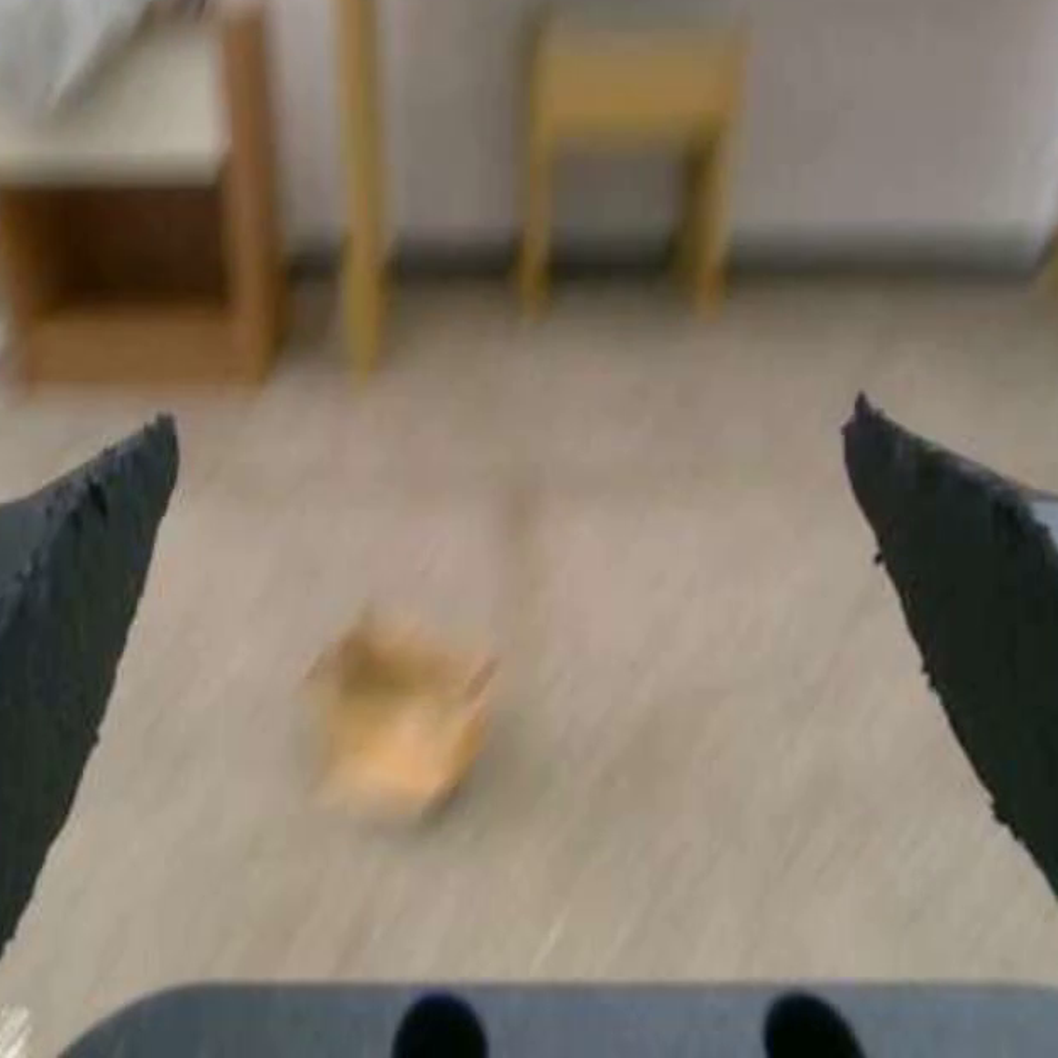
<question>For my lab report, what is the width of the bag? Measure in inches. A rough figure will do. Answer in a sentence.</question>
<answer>The breadth of the bag is about 6 inches.</answer>
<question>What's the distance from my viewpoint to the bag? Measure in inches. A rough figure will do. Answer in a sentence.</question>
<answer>The bag appears at a camera distance of 28 inches.</answer>
